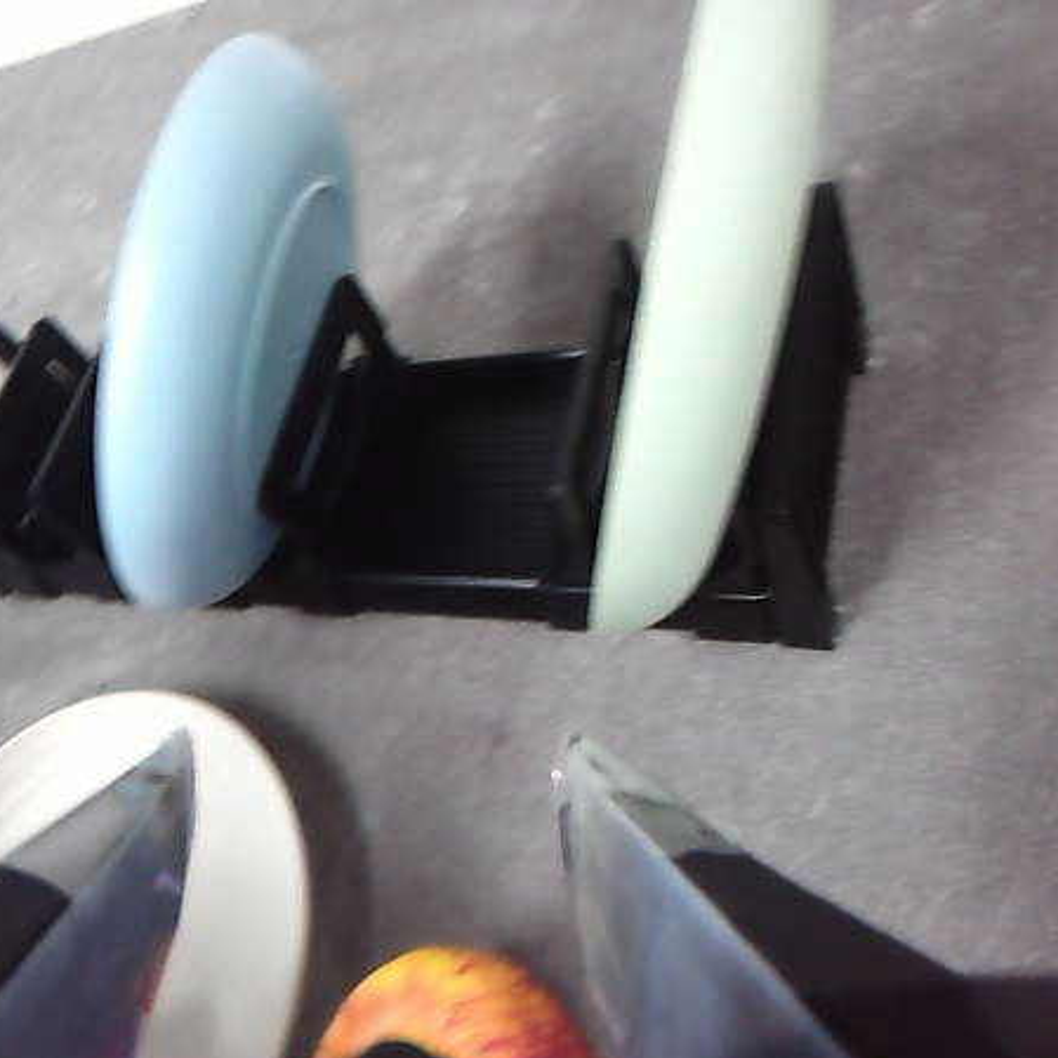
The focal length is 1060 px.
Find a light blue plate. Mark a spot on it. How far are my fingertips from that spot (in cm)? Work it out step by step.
Where the fingertips would meet: pixel (378, 767), depth ≈ 13.4 cm
Light blue plate: pixel (217, 319), depth ≈ 29.7 cm
Ahead = object depth − fingertip depth = 29.7 − 13.4 = 16.3 cm
Right of the fingertips ≈ -4.5 cm
Down from the fingertips ≈ -9.4 cm
Distance = √(ahead² + right² + down²) = √(16.3² + (-4.5)² + (-9.4)²) = 19.3 cm
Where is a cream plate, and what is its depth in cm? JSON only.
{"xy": [243, 920], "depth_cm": 37.0}
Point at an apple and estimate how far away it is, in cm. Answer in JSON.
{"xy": [463, 1037], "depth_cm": 25.9}
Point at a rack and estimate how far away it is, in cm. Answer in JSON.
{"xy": [467, 484], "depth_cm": 42.5}
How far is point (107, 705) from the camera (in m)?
0.426
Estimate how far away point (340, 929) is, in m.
0.360
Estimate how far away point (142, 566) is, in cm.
33.0
